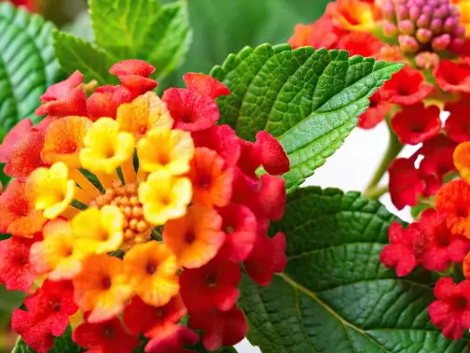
Distance of the green stem seen at [386, 159] from the lens in cm? No need to be exact. Digits only. 18
What is the depth value of the light green leaf seen at [298, 99] in cm? No need to be exact. Digits only. 16
From where this photo was taken, how far away is the orange lantana floret seen at [195, 236] in cm? No need to be exact. Digits only. 14
Camera-to-yellow lantana floret seen at [153, 272] range in cm? No need to be exact. Digits only. 14
Tell me how far into the scene the point at [372, 275] sits, measured from the camera. Answer in cm. No need to be exact. Digits only. 17
